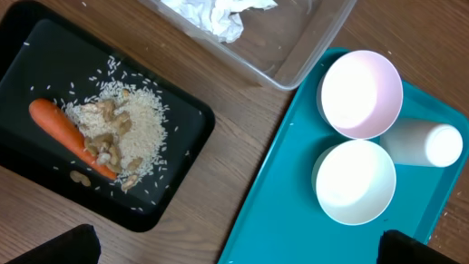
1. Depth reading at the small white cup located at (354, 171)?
44.1 centimetres
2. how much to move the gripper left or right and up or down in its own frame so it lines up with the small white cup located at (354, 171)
right: 17.0 centimetres, then down: 16.7 centimetres
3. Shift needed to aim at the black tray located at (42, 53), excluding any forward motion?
left: 25.2 centimetres, then up: 0.4 centimetres
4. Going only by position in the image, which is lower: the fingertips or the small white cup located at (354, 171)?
the fingertips
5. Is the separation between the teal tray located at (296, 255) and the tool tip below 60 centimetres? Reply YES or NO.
YES
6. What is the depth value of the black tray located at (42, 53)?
37.0 centimetres
